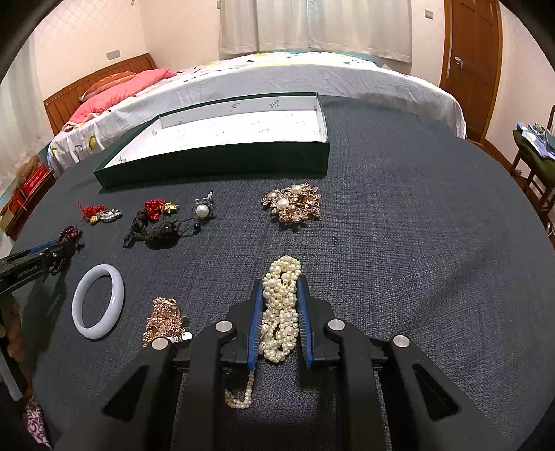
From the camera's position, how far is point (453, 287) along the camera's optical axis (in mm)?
111

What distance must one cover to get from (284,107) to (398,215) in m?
0.281

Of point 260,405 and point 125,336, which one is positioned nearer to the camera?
point 260,405

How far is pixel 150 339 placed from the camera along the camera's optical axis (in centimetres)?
10.5

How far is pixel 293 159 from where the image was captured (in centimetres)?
18.8

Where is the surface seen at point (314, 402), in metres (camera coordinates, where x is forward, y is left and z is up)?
(0.082, -0.017, -0.087)

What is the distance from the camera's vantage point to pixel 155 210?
17.7cm

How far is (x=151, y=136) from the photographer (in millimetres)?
338

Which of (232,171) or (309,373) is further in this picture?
(232,171)

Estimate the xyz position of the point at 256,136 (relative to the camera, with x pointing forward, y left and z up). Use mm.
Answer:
(268, 32, 130)

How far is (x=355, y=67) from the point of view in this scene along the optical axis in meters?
0.387

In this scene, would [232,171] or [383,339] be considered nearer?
[383,339]

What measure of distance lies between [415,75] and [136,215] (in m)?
2.221

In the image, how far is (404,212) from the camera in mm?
162

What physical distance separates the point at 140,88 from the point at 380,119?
149.0 cm

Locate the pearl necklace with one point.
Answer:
(281,305)

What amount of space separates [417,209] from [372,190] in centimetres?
4.6

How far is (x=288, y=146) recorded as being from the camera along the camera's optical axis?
177 mm
